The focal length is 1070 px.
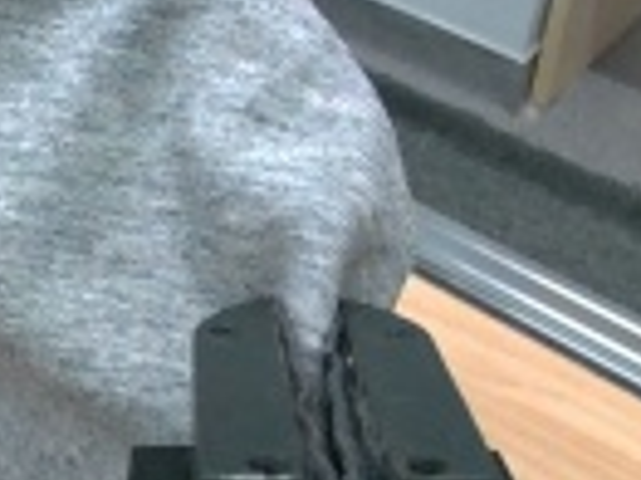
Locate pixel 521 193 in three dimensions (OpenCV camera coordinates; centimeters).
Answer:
(25.1, -5.6, 139.4)

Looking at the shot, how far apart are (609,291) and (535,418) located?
93.2 centimetres

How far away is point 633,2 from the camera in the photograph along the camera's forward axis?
1.633m

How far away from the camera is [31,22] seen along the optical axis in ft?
0.347

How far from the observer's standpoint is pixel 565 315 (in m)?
1.231

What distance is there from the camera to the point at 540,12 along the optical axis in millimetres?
1432

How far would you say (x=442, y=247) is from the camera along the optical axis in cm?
130.8

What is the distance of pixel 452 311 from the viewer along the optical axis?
414mm

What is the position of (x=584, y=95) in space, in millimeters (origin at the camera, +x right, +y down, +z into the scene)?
(365, -199, 1554)

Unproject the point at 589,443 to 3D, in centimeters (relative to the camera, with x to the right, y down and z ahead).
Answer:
(9.1, 7.0, 37.2)

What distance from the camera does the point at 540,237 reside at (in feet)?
4.380

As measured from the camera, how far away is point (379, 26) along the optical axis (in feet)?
5.237

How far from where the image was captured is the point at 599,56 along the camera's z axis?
162.2cm
